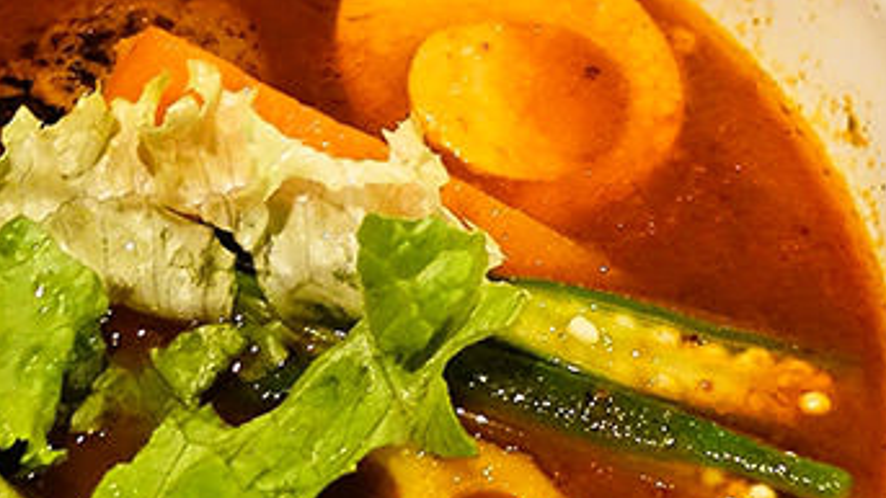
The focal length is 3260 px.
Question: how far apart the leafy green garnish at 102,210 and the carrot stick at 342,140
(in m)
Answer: 0.036 m

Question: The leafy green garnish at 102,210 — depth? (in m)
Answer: 0.359 m

